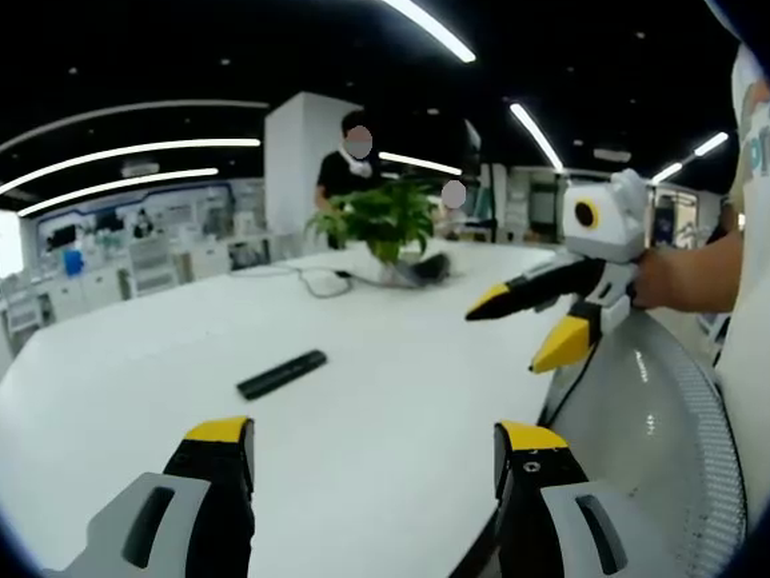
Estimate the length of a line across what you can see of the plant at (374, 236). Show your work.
Actual size ≈ 21.1 cm
Endpoints: (363, 193), (381, 262)
Size in pixels = √((381 − 363)² + (262 − 193)²) = 71 px
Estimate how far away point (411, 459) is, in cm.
23.8
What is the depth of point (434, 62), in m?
2.48
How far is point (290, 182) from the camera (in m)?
3.25
